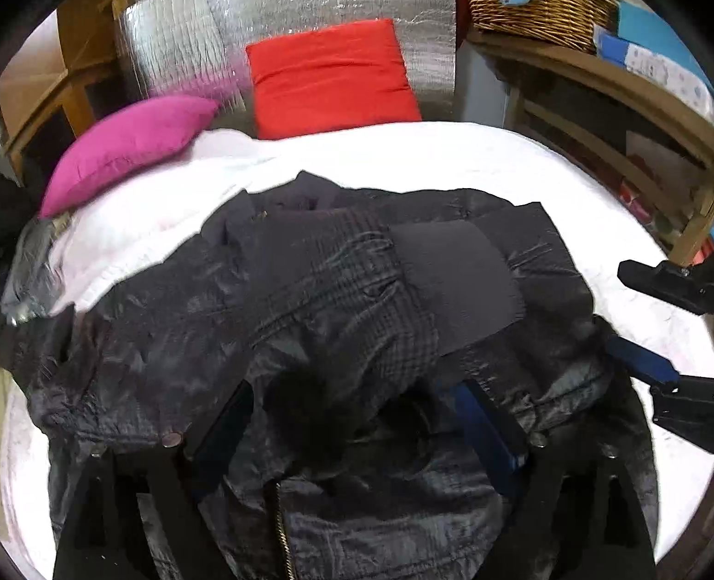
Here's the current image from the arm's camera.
Range to point 563,253?
188 millimeters.
Is the zipper at 283,536 more in the foreground than point 394,144? (yes/no)
Yes.
Point 327,483: more than 300 millimeters from the lens or not? (yes/no)
No.
